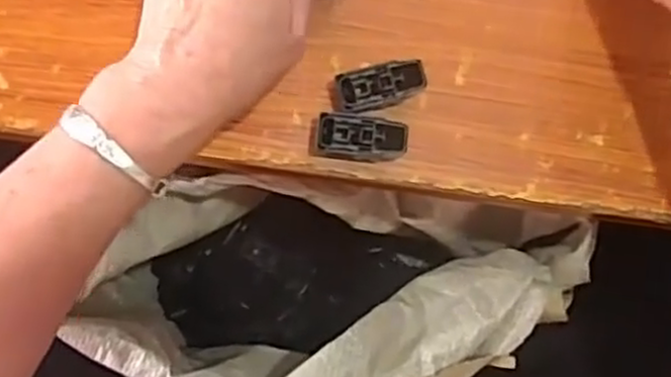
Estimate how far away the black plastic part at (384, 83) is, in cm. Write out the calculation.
Edge pixels: (330, 98), (426, 77)
True size ≈ 5.6 cm
Size in pixels = √((426 − 330)² + (98 − 77)²) = 98 px
Focal length ≈ 750 px
Depth = focal length × true size ÷ size in pixels = 750 × 5.6 ÷ 98 = 42.9 cm
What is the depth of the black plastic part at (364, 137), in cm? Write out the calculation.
Edge pixels: (311, 134), (408, 143)
True size ≈ 5.4 cm
Size in pixels = √((408 − 311)² + (143 − 134)²) = 97 px
Depth = focal length × true size ÷ size in pixels = 750 × 5.4 ÷ 97 = 41.8 cm
